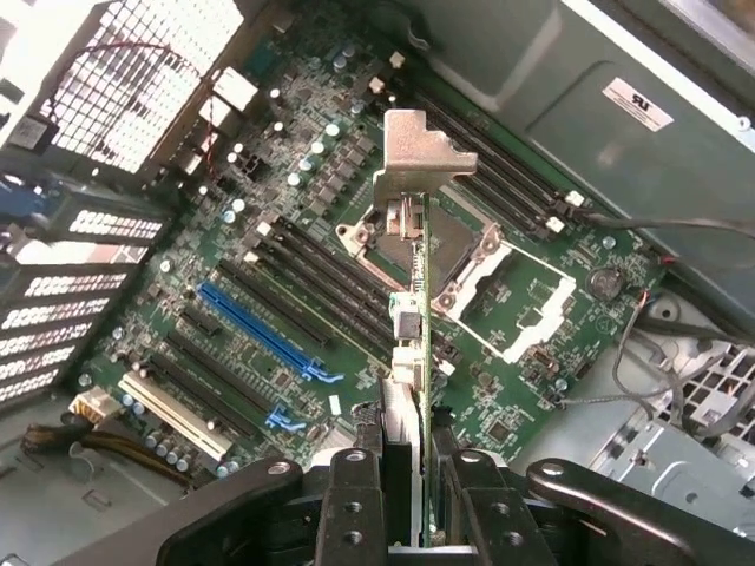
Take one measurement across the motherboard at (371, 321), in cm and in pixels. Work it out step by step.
Actual span ~ 28.9 cm
Edges: (192, 183), (527, 441)
Span in pixels = sqrt((527 - 192)**2 + (441 - 183)**2) = 423 px
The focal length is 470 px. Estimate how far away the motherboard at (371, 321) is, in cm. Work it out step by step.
Depth = focal length * actual span / span in pixels = 470 * 28.9 / 423 = 32.1 cm
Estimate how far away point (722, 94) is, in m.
0.16
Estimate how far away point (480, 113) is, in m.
0.31
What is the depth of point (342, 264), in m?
0.31
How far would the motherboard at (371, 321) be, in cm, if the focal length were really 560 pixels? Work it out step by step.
Depth = focal length * actual span / span in pixels = 560 * 28.9 / 423 = 38.3 cm
